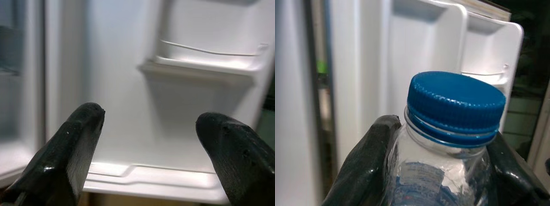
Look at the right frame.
Looking from the camera, how much further away is the point at <289, 77> than the blue cap near <455, 103>?
Answer:
The gap is 21.1 cm.
Please report the distance between the lens and the point at <302, 124>.
Answer:
28.7 cm or so.
depth from camera for the point at <428, 44>
Answer:
It's roughly 31.3 cm from the lens.
Camera-to-point at <390, 59> range?
Answer:
28.7 cm, roughly.
Range to the point at <423, 63>?
Answer:
Around 32.1 cm.
Give me the depth of the point at <461, 56>.
Answer:
Estimated at 29.3 cm.
